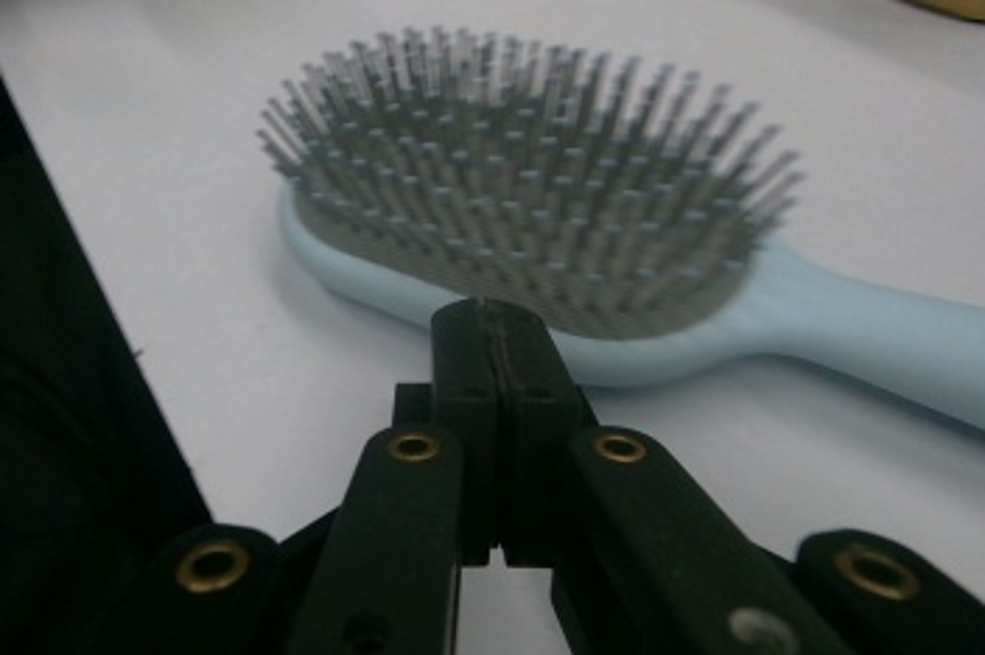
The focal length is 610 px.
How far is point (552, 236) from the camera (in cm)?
10.7
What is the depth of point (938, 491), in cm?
11.4
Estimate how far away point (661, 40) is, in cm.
20.8
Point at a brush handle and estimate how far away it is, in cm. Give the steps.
Location: (933, 348)
Edge pixels: (885, 387), (912, 295)
Size in pixels = √((912 − 885)² + (387 − 295)²) = 96 px
True size ≈ 1.8 cm
Depth = focal length × true size ÷ size in pixels = 610 × 1.8 ÷ 96 = 11.4 cm
